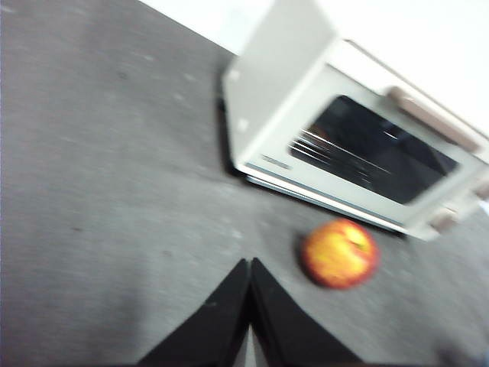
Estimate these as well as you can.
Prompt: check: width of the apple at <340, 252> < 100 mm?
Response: yes

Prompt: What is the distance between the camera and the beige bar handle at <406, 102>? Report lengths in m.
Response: 0.327 m

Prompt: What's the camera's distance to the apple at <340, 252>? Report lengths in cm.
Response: 35.1 cm

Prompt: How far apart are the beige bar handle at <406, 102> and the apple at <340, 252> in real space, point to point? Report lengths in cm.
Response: 15.8 cm

